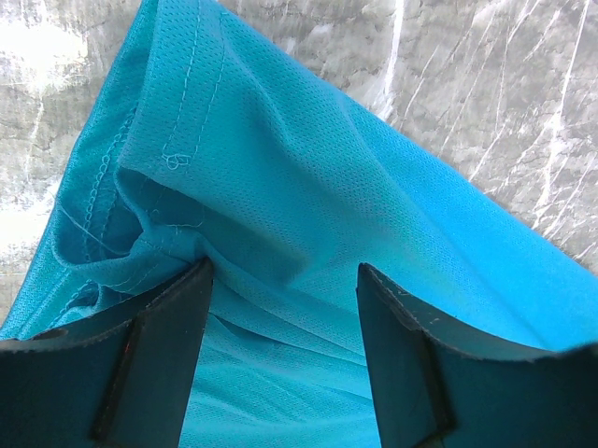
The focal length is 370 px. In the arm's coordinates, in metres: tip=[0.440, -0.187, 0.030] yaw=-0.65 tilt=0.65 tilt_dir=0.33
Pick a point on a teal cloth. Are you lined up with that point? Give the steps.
Teal cloth: at (217, 151)
Where the gripper would land if it went straight down: (280, 266)
Error right in the picture ≈ -0.024 m
Error up in the picture ≈ 0.050 m
Picture right, in the arm's axes = (cos(yaw), sin(yaw)) = (cos(-0.65), sin(-0.65)) = (0.796, -0.605)
Picture up, in the arm's axes = (-sin(yaw), cos(yaw)) = (0.605, 0.796)
Move = error right × picture right + error up × picture up = -0.024 × (0.796, -0.605) + 0.050 × (0.605, 0.796) = (0.011, 0.054) m
New position = tip + move = (0.440, -0.187) + (0.011, 0.054) = (0.451, -0.133) m
Length of the move = √(0.011² + 0.054²) = 0.055 m
Lined up (within 0.02 m)? 0.055 ≥ 0.02, so no
